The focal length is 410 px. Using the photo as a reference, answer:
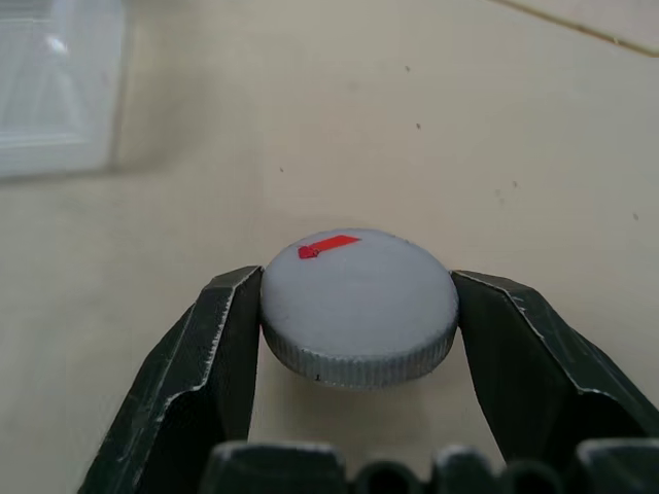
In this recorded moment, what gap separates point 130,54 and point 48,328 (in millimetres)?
121

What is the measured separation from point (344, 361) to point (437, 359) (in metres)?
0.020

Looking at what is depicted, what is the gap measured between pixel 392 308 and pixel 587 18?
8.40 inches

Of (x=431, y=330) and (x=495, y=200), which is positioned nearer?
(x=431, y=330)

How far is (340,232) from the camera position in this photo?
0.357 feet

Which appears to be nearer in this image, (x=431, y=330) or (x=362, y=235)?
(x=431, y=330)

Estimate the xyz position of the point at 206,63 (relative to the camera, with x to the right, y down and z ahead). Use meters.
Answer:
(-0.051, -0.078, 0.173)

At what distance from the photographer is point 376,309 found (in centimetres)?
8.7

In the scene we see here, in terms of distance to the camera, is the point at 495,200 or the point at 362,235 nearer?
the point at 362,235

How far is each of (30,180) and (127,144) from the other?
33mm

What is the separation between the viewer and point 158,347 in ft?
0.215

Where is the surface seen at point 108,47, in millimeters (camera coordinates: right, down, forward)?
(-92, -85, 172)

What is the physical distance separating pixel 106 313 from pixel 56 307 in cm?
1.5

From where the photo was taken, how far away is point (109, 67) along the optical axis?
0.165 meters

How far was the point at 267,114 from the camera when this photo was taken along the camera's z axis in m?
0.160

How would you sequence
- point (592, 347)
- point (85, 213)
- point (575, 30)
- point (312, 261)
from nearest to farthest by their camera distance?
point (592, 347) < point (312, 261) < point (85, 213) < point (575, 30)

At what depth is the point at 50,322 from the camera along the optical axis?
0.112 m

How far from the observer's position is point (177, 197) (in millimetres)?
137

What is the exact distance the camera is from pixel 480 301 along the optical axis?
0.086 m

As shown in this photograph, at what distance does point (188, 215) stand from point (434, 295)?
3.32 inches

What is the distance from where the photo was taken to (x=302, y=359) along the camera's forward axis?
8.1 cm

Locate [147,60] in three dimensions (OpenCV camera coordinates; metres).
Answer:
(-0.075, -0.079, 0.170)

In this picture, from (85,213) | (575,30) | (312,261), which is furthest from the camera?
(575,30)
